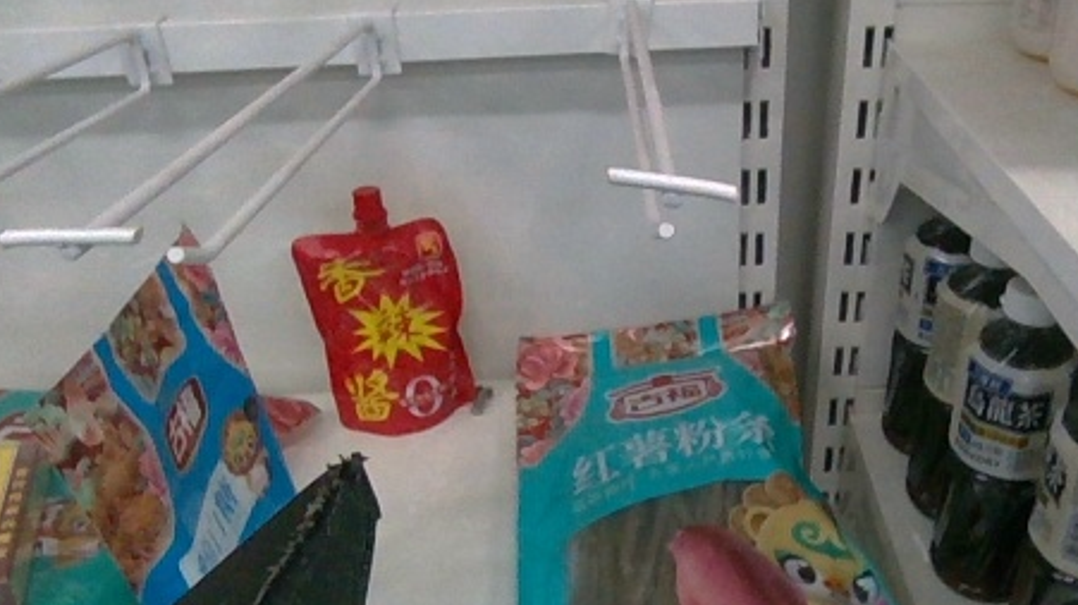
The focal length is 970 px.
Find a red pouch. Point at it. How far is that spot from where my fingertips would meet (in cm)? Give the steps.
Where the fingertips would meet: at (757, 509), depth ≈ 10.0 cm
Red pouch: at (381, 285), depth ≈ 61.9 cm
Ahead = object depth - fingertip depth = 61.9 - 10.0 = 51.9 cm
Right of the fingertips ≈ -19.6 cm
Down from the fingertips ≈ -2.6 cm
Total distance = √(ahead² + right² + down²) = √(51.9² + (-19.6)² + (-2.6)²) = 55.5 cm
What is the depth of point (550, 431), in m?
0.638
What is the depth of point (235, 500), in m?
0.436
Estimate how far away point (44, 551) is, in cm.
49.0
